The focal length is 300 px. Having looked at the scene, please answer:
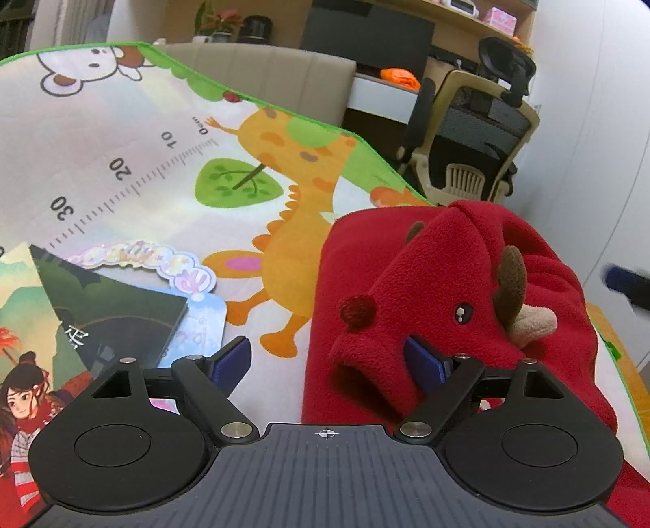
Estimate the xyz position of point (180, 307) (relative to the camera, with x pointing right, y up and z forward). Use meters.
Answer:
(-0.111, -0.029, 0.213)

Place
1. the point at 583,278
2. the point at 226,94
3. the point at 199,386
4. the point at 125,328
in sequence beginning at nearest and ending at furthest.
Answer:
1. the point at 199,386
2. the point at 125,328
3. the point at 226,94
4. the point at 583,278

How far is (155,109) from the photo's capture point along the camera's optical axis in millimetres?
380

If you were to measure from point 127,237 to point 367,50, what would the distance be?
1.610m

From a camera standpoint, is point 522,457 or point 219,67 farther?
point 219,67

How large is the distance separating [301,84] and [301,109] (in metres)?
0.116

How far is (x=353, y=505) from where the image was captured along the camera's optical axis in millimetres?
41

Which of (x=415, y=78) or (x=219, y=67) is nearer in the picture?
(x=219, y=67)

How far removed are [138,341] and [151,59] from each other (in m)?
0.545

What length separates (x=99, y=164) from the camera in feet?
0.951

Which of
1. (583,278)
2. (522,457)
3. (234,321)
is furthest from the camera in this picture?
(583,278)

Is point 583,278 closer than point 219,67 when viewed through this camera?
Yes

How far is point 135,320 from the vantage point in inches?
7.58

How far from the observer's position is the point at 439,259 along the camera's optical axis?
0.148 m

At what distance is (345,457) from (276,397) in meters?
0.142

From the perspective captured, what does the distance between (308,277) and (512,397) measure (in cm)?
24.2

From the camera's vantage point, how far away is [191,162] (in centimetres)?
41.5

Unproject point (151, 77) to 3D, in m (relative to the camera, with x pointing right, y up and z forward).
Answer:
(-0.310, 0.340, 0.392)

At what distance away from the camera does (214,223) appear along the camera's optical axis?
33.9cm

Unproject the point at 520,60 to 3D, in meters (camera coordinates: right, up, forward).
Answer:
(0.667, 0.716, 0.691)

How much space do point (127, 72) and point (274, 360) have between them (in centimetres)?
50.7

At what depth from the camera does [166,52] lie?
1.052 metres

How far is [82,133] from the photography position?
26.6 centimetres
